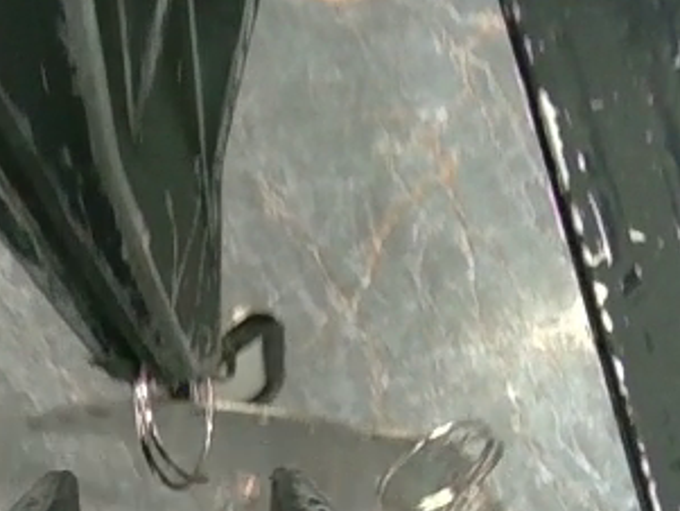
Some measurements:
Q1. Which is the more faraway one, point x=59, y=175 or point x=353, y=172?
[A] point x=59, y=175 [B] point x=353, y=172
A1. B

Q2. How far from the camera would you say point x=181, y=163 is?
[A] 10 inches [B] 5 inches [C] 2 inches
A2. B

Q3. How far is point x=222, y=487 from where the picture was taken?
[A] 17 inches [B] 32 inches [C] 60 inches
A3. A

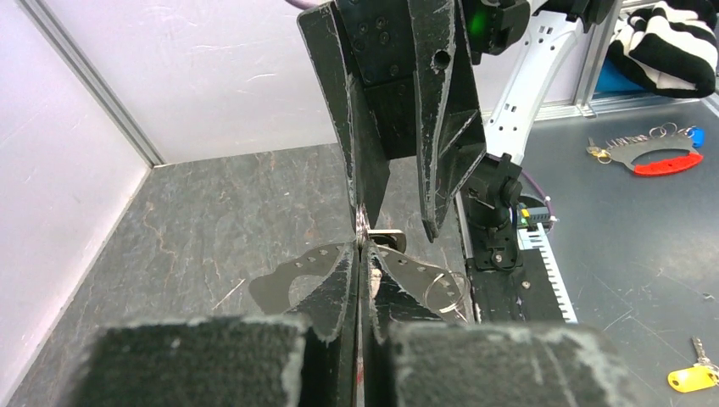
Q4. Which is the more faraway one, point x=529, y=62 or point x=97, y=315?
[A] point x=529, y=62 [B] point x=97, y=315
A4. B

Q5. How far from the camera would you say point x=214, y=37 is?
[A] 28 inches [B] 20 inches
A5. A

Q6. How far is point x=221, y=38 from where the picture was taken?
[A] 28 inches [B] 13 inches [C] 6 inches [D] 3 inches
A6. A

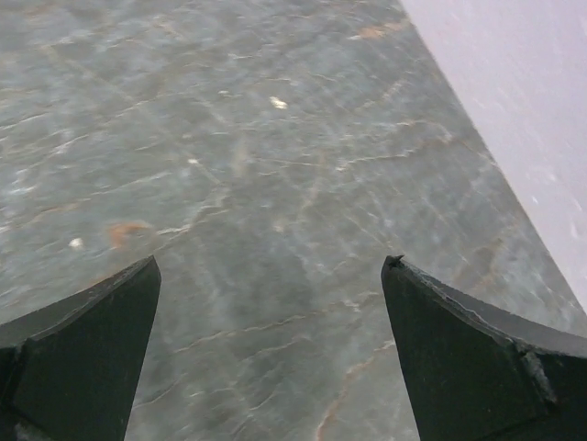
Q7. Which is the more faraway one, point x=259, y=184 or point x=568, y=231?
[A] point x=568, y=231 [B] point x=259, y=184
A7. A

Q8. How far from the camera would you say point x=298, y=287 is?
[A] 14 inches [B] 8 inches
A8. B

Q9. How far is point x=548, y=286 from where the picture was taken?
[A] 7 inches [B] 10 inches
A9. B

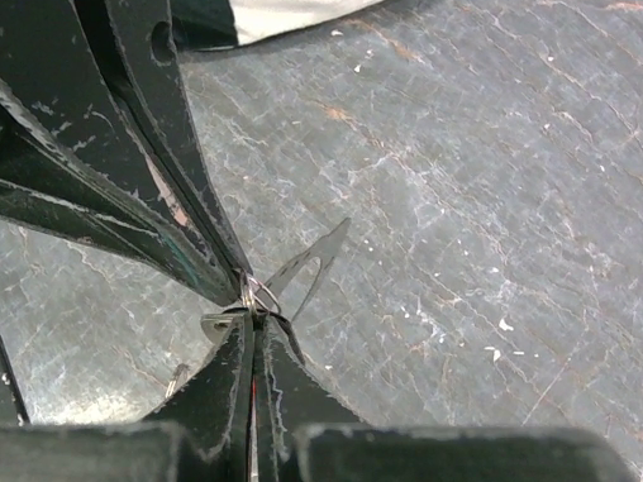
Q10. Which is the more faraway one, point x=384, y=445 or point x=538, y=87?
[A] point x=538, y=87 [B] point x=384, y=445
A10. A

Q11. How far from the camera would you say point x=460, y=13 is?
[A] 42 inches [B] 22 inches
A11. B

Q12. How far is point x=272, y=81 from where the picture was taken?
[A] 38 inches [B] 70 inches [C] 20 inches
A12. C

